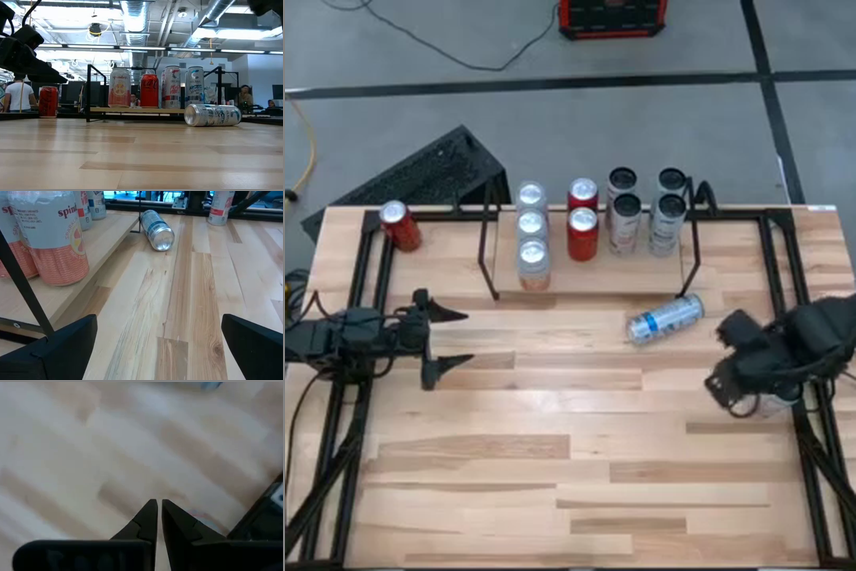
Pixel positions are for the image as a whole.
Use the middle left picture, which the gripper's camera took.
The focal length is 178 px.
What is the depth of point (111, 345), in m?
0.233
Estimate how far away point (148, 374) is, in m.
0.204
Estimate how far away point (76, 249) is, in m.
0.229
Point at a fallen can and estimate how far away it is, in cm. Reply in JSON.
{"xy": [157, 229], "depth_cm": 41.0}
